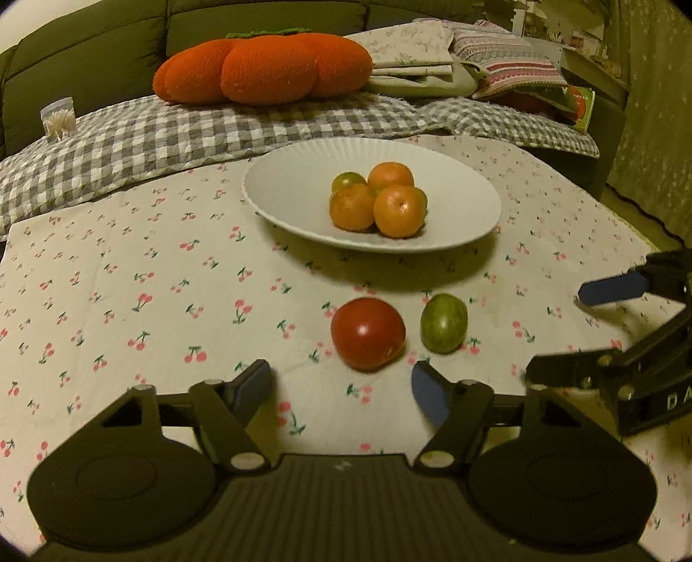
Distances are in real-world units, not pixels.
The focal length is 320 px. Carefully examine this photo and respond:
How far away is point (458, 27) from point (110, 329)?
35.68 inches

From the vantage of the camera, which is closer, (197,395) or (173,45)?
(197,395)

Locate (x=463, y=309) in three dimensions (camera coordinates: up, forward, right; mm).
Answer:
(-11, 170, 68)

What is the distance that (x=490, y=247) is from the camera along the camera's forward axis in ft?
0.81

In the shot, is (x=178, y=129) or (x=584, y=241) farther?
(x=178, y=129)

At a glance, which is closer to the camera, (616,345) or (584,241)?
(616,345)

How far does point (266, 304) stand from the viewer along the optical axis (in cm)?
19.6

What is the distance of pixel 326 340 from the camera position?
0.18m

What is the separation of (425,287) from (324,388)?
10.2 cm

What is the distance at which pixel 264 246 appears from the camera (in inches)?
9.25

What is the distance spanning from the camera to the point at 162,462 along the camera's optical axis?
5.3 centimetres

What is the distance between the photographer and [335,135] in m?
0.39

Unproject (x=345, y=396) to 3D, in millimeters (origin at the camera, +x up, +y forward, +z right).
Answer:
(-52, 152, 2)

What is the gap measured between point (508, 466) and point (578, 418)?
0.03 m

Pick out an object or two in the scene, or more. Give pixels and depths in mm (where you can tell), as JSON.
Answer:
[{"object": "worktop", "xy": [130, 281], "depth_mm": 207}, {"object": "red tomato", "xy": [368, 333], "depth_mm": 150}, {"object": "grey checked blanket", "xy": [182, 134], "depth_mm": 333}, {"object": "dark green sofa", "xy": [87, 52]}, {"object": "big orange pumpkin-shaped cushion", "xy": [264, 69], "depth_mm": 324}, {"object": "striped pillow", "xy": [515, 65], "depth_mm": 527}]

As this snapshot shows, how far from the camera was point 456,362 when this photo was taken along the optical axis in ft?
0.55

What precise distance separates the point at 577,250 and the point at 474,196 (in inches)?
5.11

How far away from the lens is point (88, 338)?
16.5cm
